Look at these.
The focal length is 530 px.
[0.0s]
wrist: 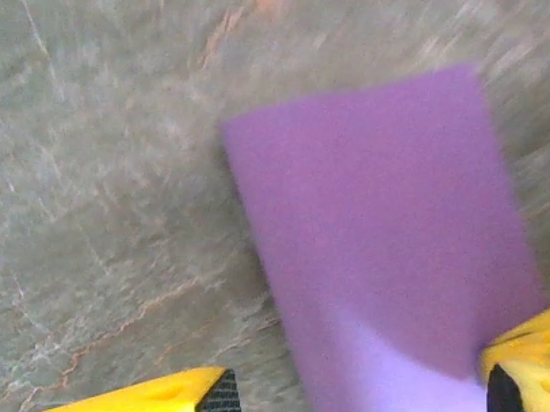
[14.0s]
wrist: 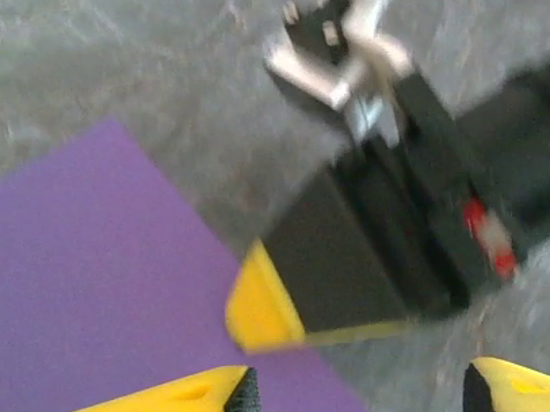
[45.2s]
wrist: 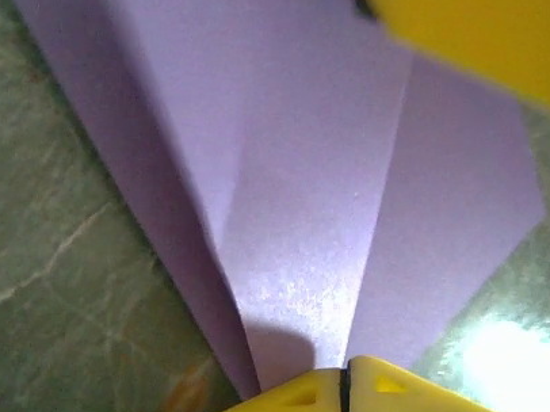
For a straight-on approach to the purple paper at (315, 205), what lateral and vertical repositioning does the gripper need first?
Adjust 0.007 m left and 0.029 m up.
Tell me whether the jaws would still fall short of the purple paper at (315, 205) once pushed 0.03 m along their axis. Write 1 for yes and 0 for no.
0
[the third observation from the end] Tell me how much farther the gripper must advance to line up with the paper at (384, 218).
0.073 m from the fingertips.
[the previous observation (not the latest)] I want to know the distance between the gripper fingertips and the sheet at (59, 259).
I estimate 0.162 m.
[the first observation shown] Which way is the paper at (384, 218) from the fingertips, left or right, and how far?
Probably 0.008 m right.
